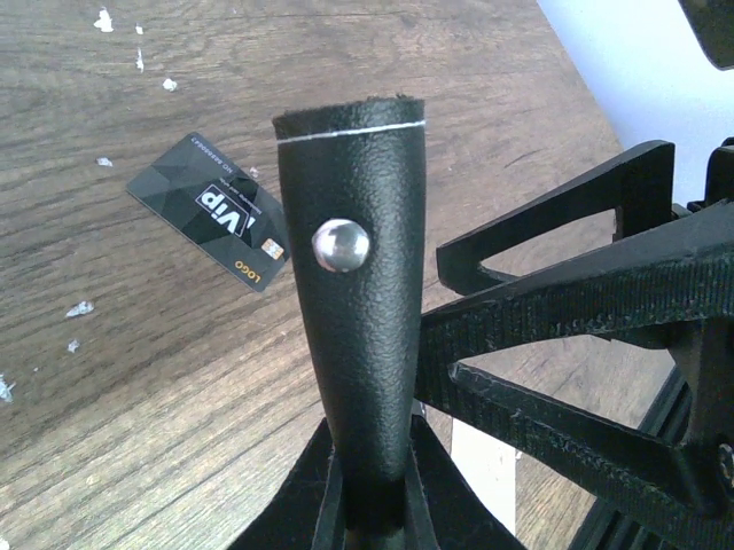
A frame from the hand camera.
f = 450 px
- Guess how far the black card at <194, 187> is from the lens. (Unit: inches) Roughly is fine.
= 9
